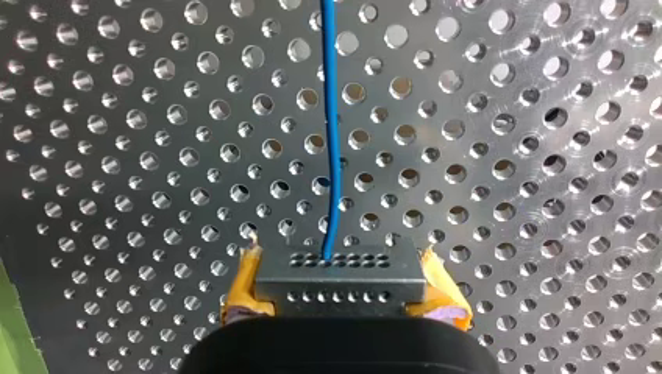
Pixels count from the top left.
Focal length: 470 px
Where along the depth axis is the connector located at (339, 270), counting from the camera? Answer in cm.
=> 10.8 centimetres
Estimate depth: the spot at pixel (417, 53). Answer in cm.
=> 19.0 centimetres
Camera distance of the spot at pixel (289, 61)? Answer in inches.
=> 7.8 inches
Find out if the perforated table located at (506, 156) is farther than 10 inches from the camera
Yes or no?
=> no
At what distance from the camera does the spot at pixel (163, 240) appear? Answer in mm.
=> 240 millimetres
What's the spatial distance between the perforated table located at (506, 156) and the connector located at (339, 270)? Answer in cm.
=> 12.3 centimetres
